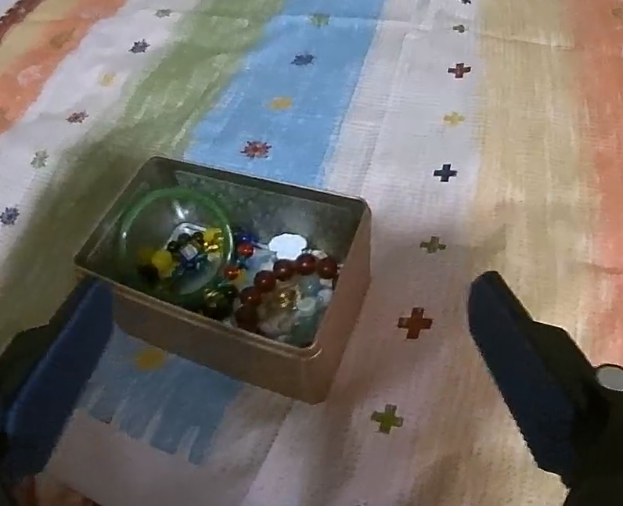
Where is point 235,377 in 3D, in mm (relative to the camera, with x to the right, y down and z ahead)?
(-41, 71, 262)

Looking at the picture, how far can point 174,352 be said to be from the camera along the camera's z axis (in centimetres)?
27.4

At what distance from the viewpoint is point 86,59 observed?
0.458 meters

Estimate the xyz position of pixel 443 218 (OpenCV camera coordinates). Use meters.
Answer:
(0.086, -0.021, 0.308)

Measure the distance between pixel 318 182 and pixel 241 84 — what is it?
0.448 feet

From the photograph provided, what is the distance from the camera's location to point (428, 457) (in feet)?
0.743

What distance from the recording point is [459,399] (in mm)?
243

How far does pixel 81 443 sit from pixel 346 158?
0.261 m

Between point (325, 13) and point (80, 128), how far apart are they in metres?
0.269

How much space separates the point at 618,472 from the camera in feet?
0.191

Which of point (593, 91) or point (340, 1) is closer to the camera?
point (593, 91)

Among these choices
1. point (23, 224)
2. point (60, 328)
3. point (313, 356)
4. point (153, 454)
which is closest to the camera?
point (60, 328)

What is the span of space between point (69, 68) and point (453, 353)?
0.469 meters

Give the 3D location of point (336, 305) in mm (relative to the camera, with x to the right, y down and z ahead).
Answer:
(12, 25, 227)

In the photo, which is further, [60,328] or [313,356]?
[313,356]

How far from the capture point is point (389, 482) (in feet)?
0.720

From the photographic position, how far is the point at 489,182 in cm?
31.7

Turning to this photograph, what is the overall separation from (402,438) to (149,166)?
0.213 m

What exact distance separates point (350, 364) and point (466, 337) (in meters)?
0.066

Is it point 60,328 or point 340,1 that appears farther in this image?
point 340,1

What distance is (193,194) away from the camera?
0.970 ft

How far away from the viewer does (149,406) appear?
9.98 inches

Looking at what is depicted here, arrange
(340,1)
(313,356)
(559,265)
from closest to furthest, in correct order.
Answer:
(313,356), (559,265), (340,1)
